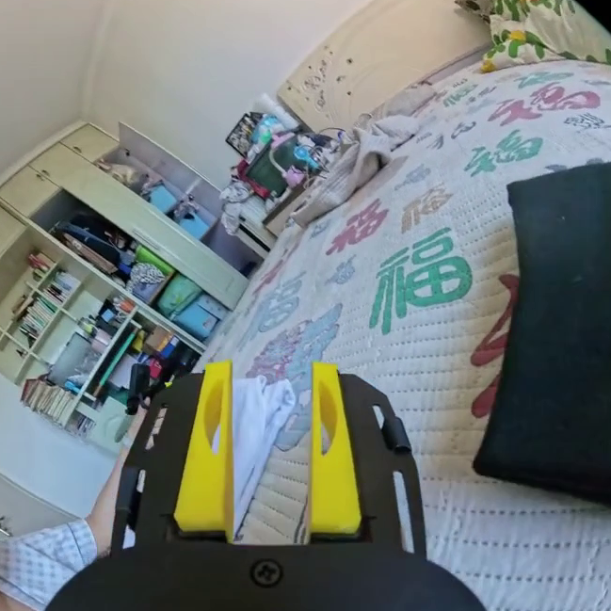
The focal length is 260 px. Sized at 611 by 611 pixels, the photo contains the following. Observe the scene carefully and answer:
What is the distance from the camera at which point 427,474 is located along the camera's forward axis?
0.109 meters

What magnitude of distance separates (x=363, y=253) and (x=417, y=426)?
0.838ft

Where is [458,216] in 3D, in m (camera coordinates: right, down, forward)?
(0.148, -0.092, 0.236)

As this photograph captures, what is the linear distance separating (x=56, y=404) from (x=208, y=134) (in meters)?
2.541

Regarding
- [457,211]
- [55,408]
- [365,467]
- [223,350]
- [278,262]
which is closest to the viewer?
[365,467]

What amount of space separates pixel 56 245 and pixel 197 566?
2.722m

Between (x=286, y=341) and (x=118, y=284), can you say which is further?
(x=118, y=284)

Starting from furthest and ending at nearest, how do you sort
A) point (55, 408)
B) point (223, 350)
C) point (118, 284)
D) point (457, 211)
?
point (118, 284), point (55, 408), point (223, 350), point (457, 211)

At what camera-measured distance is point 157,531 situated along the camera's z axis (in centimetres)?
4.0

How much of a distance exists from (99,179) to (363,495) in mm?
2930

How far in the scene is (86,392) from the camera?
151.8 cm

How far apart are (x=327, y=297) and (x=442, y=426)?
23.7cm

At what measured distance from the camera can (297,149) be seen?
1.532 m

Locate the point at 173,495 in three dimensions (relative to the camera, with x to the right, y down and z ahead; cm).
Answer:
(-3.4, 4.8, 5.0)

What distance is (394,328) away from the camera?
8.12 inches

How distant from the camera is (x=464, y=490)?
0.090 meters

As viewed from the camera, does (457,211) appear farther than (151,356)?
No

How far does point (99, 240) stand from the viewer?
186.3 centimetres

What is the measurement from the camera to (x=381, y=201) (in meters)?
0.434

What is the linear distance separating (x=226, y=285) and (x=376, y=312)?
2.410 metres

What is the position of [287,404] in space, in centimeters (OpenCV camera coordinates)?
(-1.6, 9.3, 23.9)

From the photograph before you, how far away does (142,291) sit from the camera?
2.029 metres

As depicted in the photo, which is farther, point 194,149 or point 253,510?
point 194,149
